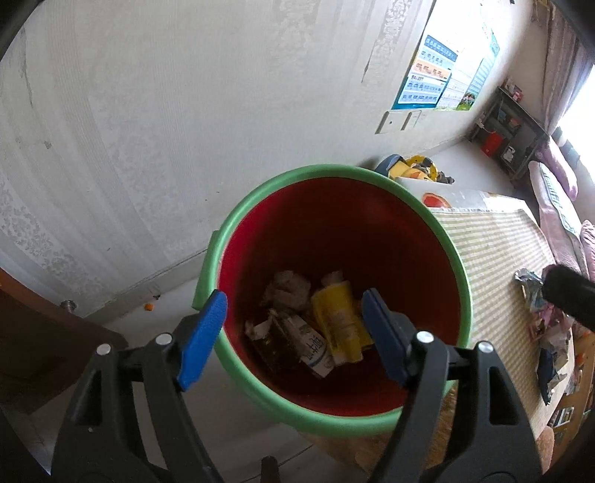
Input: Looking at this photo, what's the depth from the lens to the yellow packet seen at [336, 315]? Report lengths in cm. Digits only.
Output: 31.6
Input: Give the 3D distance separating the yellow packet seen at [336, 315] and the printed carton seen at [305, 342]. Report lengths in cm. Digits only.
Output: 6.2
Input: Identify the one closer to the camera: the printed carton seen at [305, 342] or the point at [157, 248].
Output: printed carton seen at [305, 342]
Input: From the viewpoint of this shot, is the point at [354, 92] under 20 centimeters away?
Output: No
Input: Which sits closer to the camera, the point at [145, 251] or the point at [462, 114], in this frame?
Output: point at [145, 251]
